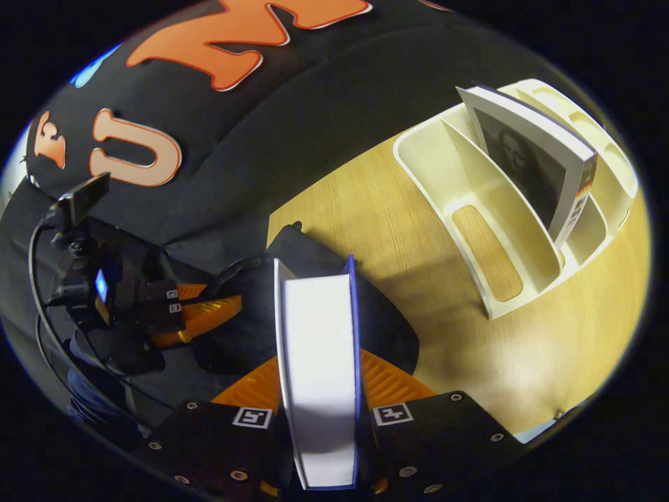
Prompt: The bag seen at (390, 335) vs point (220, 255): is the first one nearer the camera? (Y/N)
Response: Y

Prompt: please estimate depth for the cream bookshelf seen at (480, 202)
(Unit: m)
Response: ~0.311 m

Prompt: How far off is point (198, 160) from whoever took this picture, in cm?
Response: ~42.8 cm

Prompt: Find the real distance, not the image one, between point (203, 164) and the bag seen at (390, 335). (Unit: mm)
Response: ~579 mm

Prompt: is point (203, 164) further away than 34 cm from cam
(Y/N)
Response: Y

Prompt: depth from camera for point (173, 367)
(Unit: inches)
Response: ~27.0 in

